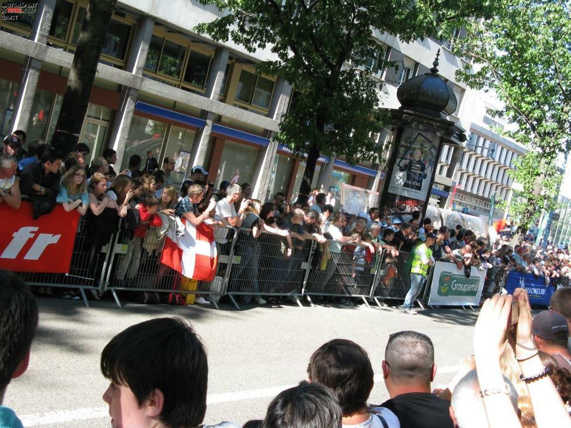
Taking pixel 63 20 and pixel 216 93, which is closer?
pixel 63 20

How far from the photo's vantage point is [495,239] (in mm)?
27594

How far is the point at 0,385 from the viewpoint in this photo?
1.77 m

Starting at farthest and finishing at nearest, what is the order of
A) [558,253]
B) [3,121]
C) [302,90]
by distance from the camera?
[558,253]
[3,121]
[302,90]

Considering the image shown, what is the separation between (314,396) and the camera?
2223mm

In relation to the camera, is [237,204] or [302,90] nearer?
[237,204]

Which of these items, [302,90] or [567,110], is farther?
[567,110]

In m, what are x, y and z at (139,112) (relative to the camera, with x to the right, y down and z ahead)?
(-5.36, -3.72, 23.67)

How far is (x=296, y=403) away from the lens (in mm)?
2197

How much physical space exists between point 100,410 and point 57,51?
683 inches

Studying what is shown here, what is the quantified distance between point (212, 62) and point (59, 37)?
6815 millimetres

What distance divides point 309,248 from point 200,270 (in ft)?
9.52

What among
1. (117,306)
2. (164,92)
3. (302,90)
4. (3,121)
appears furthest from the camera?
(164,92)

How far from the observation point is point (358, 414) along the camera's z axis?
3.02m

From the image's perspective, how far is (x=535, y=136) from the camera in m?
24.4

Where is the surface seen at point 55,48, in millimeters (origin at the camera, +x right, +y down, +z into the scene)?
(-7198, -5176, 20141)

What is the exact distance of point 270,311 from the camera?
10.7 metres

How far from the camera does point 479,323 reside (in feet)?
6.97

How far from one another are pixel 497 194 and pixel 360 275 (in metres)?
58.7

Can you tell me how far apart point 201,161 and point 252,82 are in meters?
4.57

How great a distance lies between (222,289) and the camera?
10.2 m

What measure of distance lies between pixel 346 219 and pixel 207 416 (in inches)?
428

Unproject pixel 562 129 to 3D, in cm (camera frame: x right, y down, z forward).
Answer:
(1011, -307, 2347)
